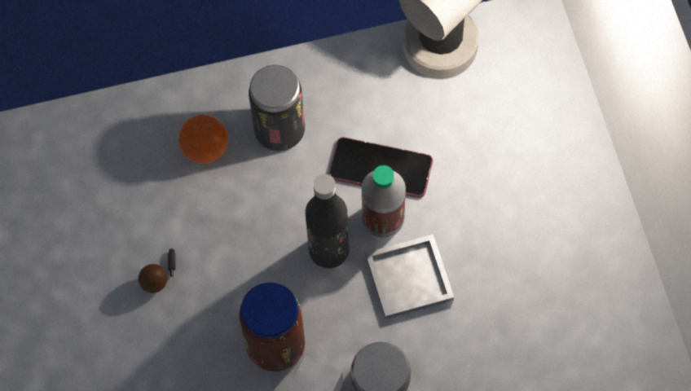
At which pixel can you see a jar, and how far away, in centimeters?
(277, 107), 235.2 centimeters

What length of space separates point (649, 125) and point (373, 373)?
518 mm

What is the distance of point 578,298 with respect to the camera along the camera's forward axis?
2.370 metres

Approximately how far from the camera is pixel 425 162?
8.059 feet

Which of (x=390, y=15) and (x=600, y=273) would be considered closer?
(x=600, y=273)

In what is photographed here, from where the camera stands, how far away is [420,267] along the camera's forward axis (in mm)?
2391

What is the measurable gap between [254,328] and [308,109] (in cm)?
44.2

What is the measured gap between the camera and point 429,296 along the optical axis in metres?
2.372

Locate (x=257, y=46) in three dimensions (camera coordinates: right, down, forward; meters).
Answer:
(-0.178, -0.299, 3.270)

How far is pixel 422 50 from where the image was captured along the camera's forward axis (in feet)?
8.222

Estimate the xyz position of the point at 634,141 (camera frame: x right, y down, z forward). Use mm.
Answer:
(418, -78, 2349)

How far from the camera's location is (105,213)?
244.1cm

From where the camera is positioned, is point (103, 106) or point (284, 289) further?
point (103, 106)

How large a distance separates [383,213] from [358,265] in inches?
4.10

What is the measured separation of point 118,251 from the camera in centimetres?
241.5

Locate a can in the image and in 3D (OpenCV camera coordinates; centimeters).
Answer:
[380,368], at (5.0, 24.5, 229.4)

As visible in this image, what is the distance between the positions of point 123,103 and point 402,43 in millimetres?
445

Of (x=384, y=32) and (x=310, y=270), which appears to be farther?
(x=384, y=32)

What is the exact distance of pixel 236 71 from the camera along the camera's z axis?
99.90 inches
